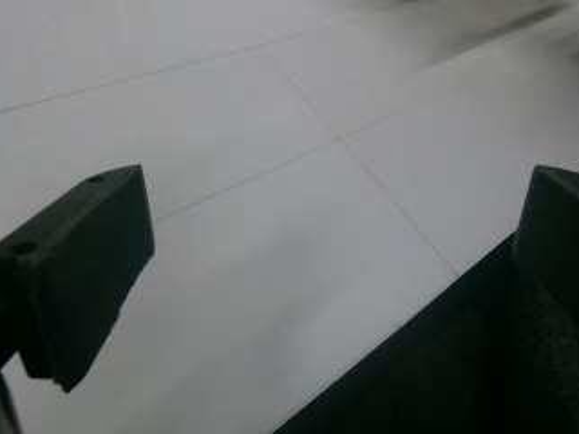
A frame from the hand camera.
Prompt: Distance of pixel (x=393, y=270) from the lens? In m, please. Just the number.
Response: 0.204

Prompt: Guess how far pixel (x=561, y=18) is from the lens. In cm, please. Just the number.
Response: 39.4

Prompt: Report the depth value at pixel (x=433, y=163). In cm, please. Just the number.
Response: 25.0

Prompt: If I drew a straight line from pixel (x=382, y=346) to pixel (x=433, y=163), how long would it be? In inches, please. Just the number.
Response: 5.0

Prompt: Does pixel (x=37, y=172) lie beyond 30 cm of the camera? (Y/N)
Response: N.

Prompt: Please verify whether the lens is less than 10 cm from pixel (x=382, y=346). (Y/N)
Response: N.

